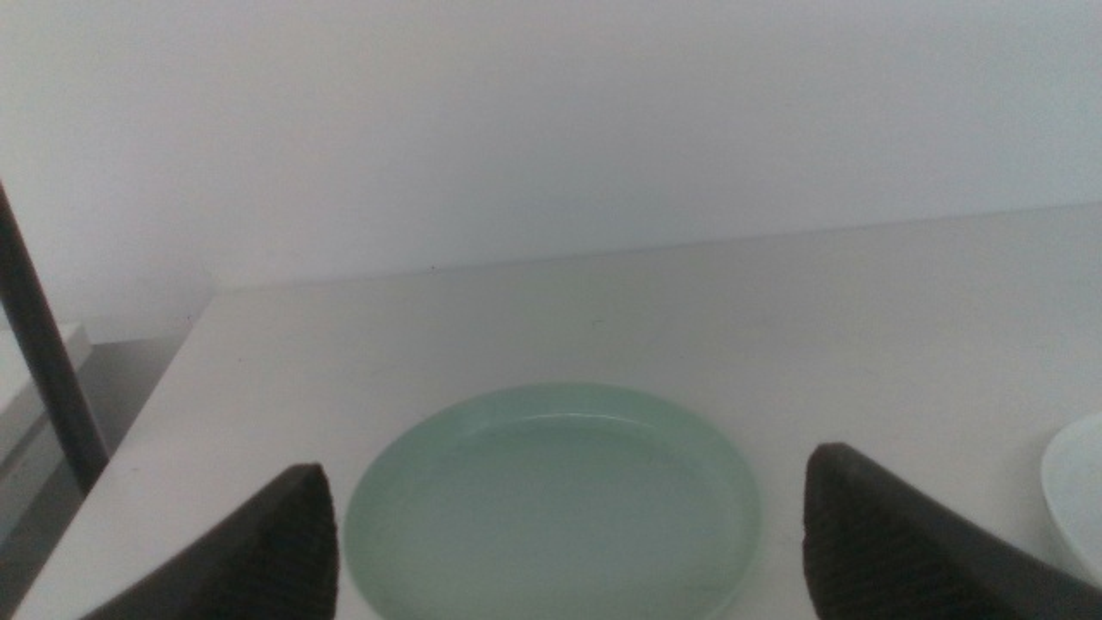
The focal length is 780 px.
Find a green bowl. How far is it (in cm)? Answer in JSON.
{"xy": [551, 502], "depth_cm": 37.7}
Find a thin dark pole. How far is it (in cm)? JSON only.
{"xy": [43, 347], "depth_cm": 40.5}
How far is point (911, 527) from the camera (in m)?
0.089
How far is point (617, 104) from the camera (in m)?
0.608
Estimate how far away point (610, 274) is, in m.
0.628
